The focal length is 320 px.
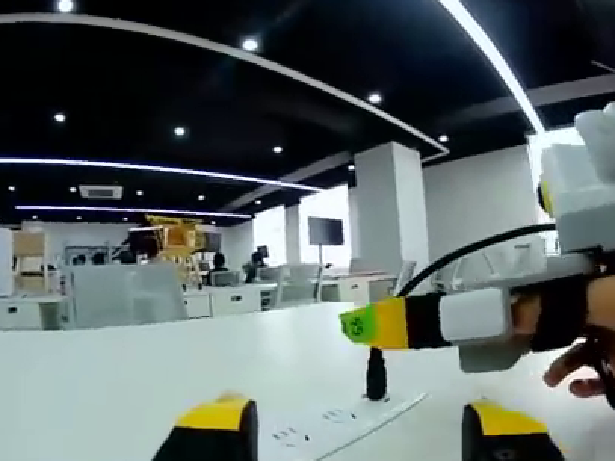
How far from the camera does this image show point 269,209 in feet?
20.562

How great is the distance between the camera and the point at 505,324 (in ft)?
0.371

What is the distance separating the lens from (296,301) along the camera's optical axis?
255.1cm

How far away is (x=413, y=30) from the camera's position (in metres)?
2.352

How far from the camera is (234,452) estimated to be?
7.4 centimetres

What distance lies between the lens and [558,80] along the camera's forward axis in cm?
255.9

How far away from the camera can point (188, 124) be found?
152.43 inches

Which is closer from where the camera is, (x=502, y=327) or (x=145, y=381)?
(x=502, y=327)

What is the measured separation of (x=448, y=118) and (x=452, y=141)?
28.68 inches

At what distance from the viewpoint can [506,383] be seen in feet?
0.683

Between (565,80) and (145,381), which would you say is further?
(565,80)

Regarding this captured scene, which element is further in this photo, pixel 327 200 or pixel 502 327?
pixel 327 200

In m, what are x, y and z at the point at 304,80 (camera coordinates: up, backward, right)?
(1.475, -2.907, -0.068)

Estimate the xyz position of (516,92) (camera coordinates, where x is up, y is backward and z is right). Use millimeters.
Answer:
(1478, -2543, 2076)

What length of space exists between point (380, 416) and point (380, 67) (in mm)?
3361

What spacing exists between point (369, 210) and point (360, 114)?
1338 millimetres

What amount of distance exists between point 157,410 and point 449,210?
5421 mm

